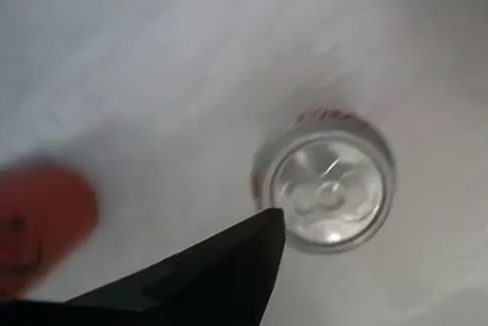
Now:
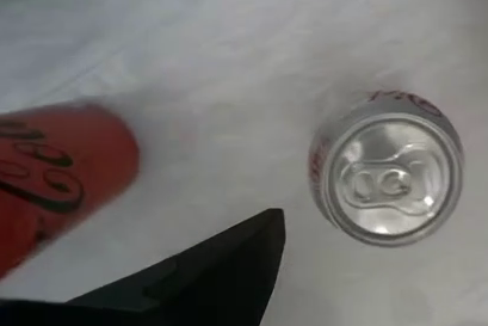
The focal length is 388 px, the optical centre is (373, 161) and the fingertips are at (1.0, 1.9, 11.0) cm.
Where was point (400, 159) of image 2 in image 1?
[331, 174]
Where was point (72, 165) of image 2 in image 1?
[25, 225]
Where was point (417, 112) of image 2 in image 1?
[340, 129]
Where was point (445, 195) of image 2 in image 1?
[381, 196]
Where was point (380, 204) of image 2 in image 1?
[321, 218]
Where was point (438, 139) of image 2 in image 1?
[364, 149]
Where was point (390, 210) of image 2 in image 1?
[333, 221]
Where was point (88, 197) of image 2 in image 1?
[48, 253]
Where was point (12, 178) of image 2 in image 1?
out of view
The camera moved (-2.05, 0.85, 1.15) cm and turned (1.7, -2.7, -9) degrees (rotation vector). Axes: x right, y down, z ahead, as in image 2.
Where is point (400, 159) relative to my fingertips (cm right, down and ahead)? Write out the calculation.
Same point in image 1: (331, 174)
Lens distortion: small
Without the rotation = (331, 174) rotated by (-1.7, 2.7, 9) degrees = (347, 180)
Shift in x = 347 - 400 = -53 px
Pixels from centre = 347 - 373 = -26 px
Depth = (focal length · move right - pixels from centre · move ahead) / shift = (388 · (-2.05) - (-26) · 1.15) / (-53) = (-795.4 - (-29.9)) / (-53) = -765.5 / (-53) = 14.4 cm
Right of the camera = (x - centre x) · depth / focal length = (400 - 373) · 14.4 / 388 = 1.0 cm
Down from the camera = (y - centre y) · depth / focal length = (159 - 161) · 14.4 / 388 = -0.1 cm
Offset = (right, down, depth) - fingertips = (1.0, -0.1, 14.4) - (1.0, 1.9, 11.0) = (0.0, -2.0, 3.4) cm
Is that point where the fingertips would close? no
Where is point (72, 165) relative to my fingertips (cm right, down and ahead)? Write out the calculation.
Same point in image 1: (25, 225)
Lens distortion: small
Without the rotation = (25, 225) rotated by (-1.7, 2.7, 9) degrees = (49, 182)
Shift in x = 49 - 72 = -23 px
Pixels from centre = 49 - 373 = -324 px
Depth = (focal length · move right - pixels from centre · move ahead) / shift = (388 · (-2.05) - (-324) · 1.15) / (-23) = (-795.4 - (-372.6)) / (-23) = -422.8 / (-23) = 18.4 cm
Right of the camera ≈ -14.5 cm
Down from the camera ≈ 0.2 cm
Offset = (right, down, depth) - fingertips = (-14.5, 0.2, 18.4) - (1.0, 1.9, 11.0) = (-15.5, -1.7, 7.4) cm
Is that point where the fingertips would close? no
